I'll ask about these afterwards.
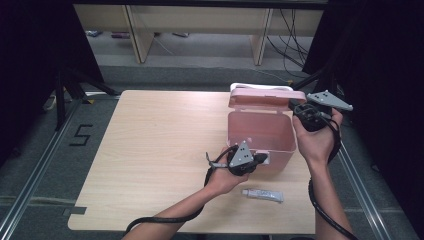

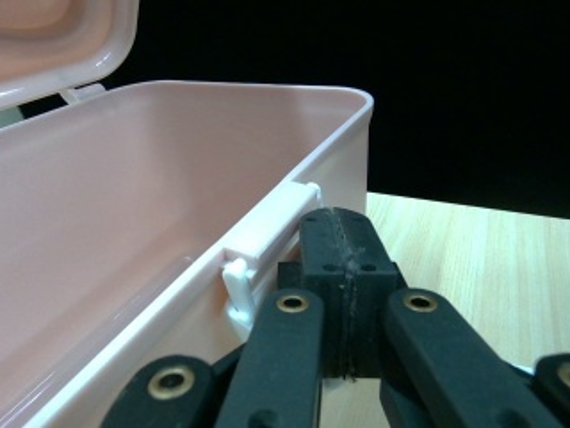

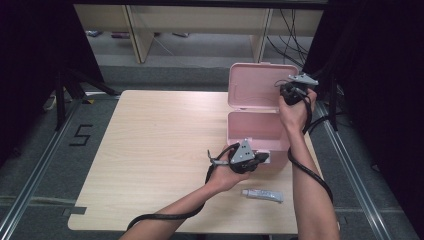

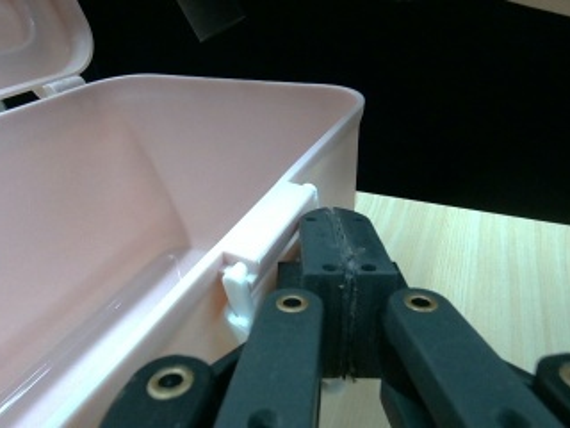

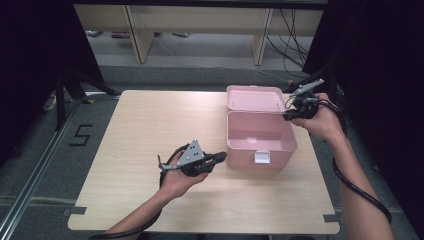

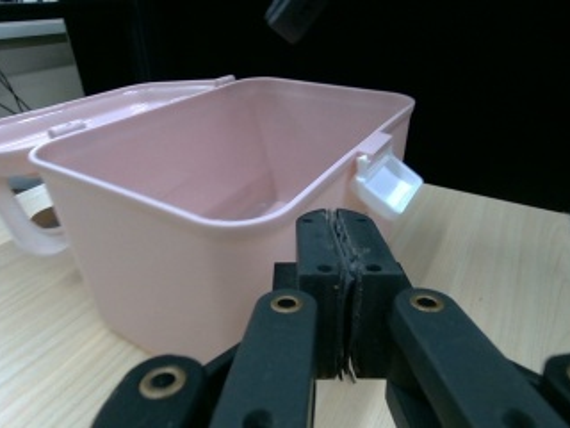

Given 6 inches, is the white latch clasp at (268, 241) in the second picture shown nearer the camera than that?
yes

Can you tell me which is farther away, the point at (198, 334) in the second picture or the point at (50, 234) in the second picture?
the point at (50, 234) in the second picture

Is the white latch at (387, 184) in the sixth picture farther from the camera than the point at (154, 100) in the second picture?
no

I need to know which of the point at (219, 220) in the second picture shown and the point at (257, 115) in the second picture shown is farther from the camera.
the point at (219, 220) in the second picture shown

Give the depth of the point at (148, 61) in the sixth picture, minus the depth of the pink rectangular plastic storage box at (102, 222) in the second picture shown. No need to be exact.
41 inches

